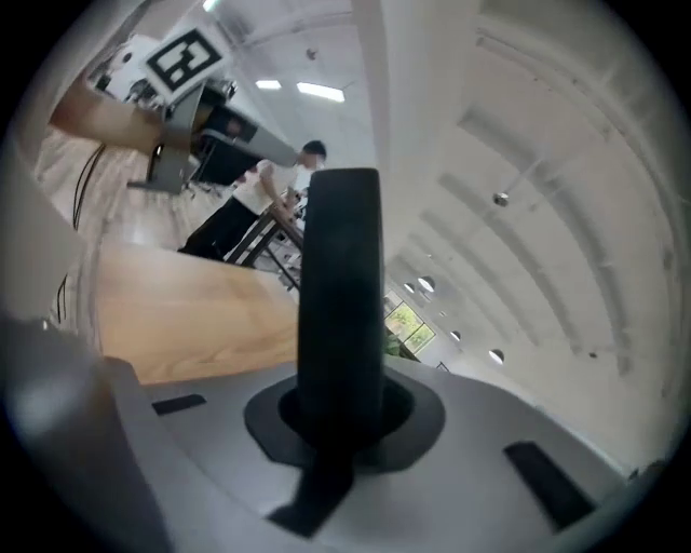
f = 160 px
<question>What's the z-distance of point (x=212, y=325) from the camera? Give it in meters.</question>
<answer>~0.334 m</answer>
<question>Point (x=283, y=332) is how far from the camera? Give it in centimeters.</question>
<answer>~58.8 cm</answer>
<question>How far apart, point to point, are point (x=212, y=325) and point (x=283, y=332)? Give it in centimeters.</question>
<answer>~28.8 cm</answer>
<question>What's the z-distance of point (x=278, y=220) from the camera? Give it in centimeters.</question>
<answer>~112.3 cm</answer>
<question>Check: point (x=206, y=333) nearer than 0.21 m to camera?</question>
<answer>No</answer>
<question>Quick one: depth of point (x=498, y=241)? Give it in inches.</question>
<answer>~105.7 in</answer>
